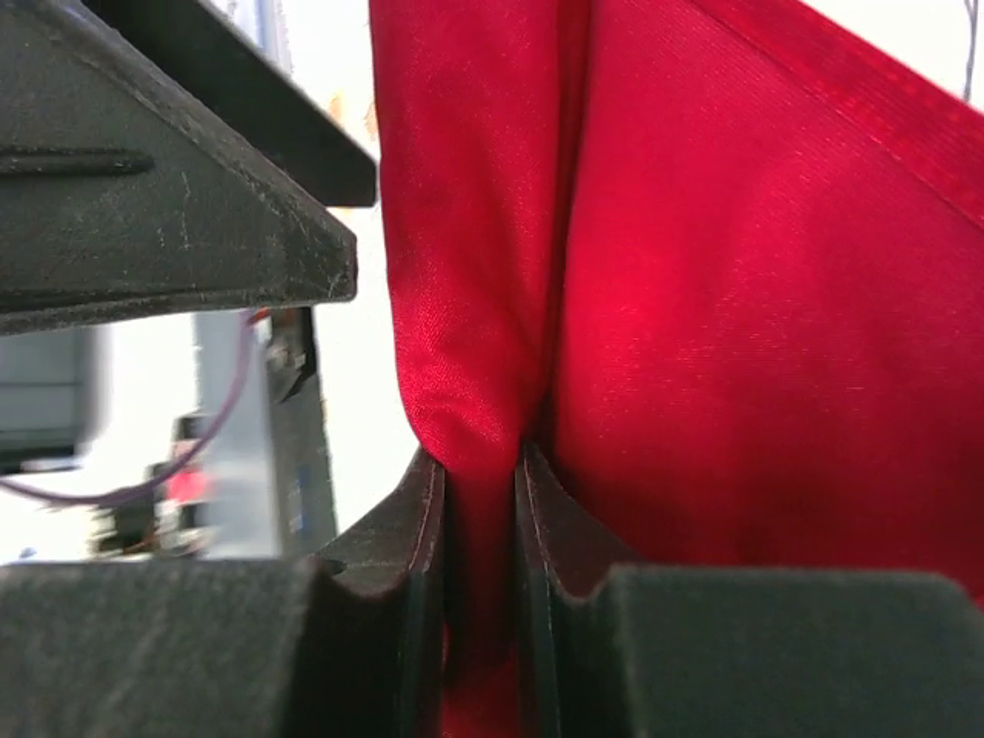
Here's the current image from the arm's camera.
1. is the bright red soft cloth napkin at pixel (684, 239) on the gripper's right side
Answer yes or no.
Yes.
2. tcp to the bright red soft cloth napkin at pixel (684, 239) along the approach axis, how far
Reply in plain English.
1.8cm along the approach axis.
